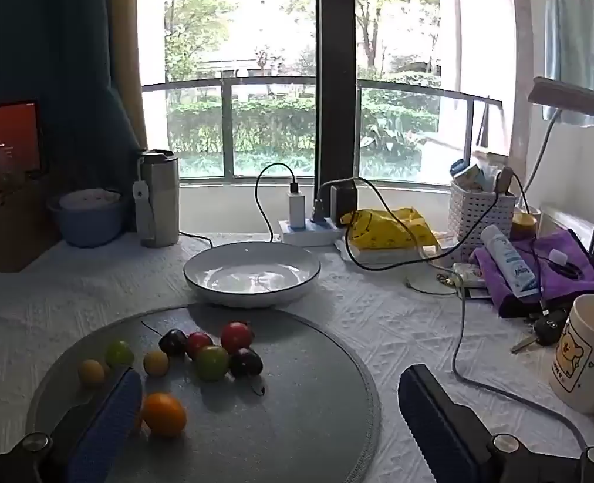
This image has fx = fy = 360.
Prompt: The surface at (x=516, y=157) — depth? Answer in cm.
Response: 196.1 cm.

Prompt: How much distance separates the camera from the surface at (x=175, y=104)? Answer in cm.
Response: 199.7 cm.

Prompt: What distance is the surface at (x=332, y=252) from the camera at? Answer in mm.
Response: 588 mm.

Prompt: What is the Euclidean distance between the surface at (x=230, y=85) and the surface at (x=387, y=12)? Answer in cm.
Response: 110.9 cm.

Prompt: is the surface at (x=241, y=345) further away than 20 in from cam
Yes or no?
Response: No.

